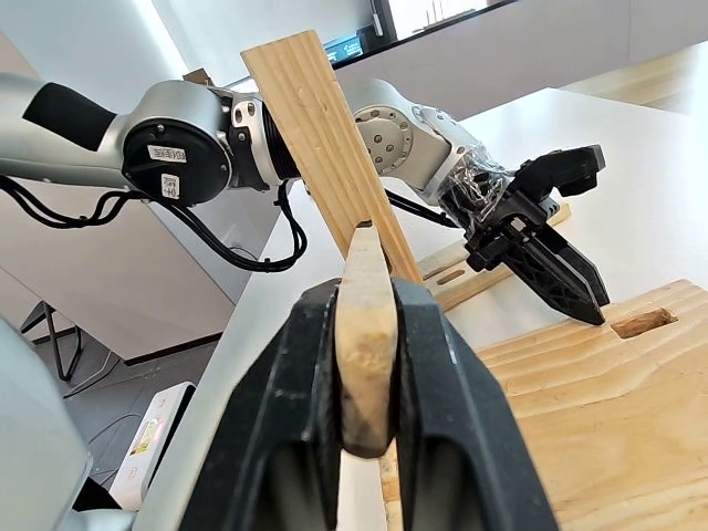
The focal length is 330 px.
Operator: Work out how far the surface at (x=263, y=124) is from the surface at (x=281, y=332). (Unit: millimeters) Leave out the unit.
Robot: 219
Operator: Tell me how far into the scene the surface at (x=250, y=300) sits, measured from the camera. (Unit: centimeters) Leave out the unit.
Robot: 48.3
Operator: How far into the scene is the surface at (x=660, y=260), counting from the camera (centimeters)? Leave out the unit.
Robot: 28.5
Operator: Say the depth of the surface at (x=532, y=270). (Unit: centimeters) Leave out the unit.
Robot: 23.9
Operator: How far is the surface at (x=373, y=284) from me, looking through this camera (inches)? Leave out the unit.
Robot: 3.1
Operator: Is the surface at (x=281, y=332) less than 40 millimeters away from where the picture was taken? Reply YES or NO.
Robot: NO
